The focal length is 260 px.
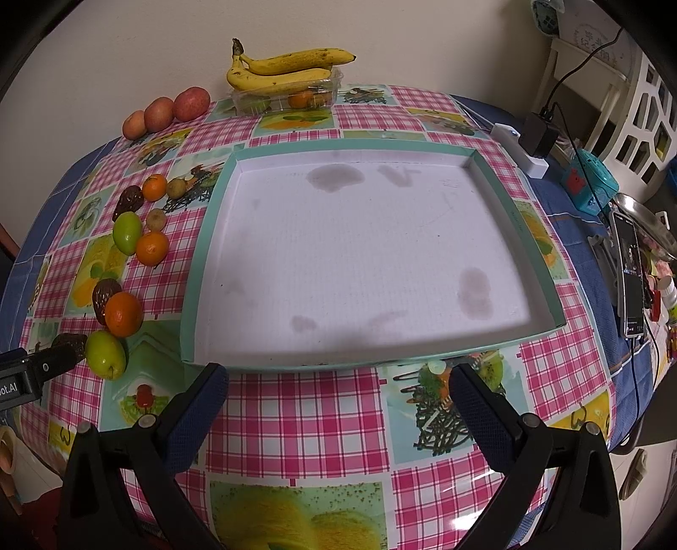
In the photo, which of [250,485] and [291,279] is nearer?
[250,485]

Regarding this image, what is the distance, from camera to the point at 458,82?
0.399m

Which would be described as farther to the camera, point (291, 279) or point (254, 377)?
point (291, 279)

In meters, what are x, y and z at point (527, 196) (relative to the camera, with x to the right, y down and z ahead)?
(0.255, -0.126, 0.263)

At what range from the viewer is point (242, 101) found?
1.042 feet

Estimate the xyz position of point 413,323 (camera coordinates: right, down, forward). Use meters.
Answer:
(0.056, 0.024, 0.185)

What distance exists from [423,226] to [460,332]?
10.4 centimetres

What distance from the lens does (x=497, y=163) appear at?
284 mm

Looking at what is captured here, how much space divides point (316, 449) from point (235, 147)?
1.166 ft

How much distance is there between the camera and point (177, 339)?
0.590 ft

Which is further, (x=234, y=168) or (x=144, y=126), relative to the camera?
(x=144, y=126)

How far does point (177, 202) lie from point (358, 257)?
0.228m

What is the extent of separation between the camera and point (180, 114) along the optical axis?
35.0 centimetres

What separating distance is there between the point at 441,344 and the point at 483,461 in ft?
0.314

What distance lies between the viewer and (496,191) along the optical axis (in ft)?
0.762

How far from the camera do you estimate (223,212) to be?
229mm

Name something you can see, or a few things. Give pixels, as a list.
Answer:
- phone (631, 279)
- clear plastic box (288, 100)

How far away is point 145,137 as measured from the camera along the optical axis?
0.371m
